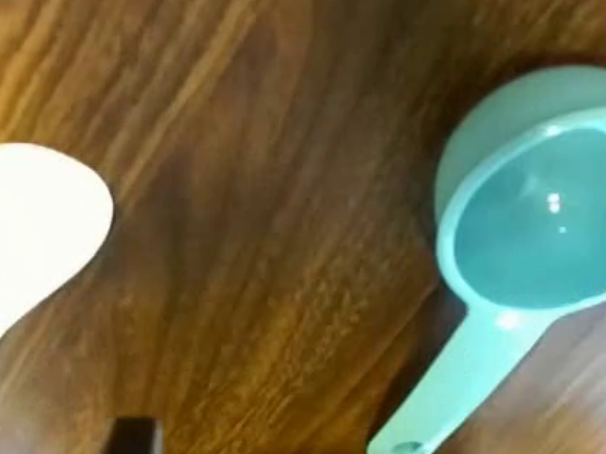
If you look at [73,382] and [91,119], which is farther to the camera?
[73,382]

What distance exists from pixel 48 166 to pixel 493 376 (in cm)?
13.4

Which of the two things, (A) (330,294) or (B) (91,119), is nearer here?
(B) (91,119)

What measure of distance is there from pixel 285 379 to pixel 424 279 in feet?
0.163

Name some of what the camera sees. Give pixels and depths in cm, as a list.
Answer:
- teal scoop (564, 208): 26.1 cm

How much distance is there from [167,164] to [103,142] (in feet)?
0.053

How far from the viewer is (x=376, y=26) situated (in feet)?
0.815

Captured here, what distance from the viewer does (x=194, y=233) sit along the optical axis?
10.64 inches

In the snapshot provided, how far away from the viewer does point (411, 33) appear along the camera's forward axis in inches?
9.89

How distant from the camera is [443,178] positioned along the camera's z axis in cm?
24.7

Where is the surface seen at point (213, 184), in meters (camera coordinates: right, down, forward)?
(-0.022, -0.010, 0.263)

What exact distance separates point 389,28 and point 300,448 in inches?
5.41

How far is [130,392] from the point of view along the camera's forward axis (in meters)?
0.297

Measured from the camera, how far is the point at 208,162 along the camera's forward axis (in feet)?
0.852

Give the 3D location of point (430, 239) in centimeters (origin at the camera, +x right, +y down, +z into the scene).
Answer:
(3.4, 0.4, 28.7)

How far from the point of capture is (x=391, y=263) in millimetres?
288

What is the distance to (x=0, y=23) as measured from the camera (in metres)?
0.230
